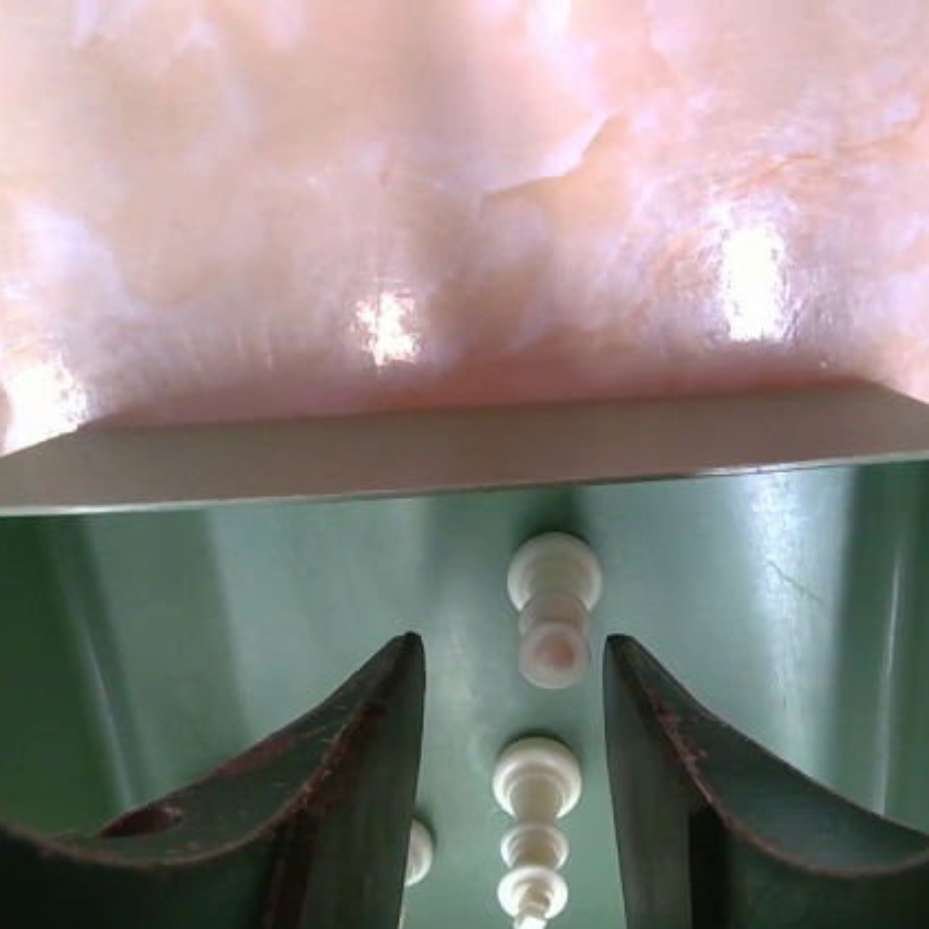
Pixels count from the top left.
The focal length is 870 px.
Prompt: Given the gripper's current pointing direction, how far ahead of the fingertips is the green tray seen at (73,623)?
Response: 0.023 metres

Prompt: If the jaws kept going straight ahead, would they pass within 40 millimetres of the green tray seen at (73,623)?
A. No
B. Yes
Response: A.

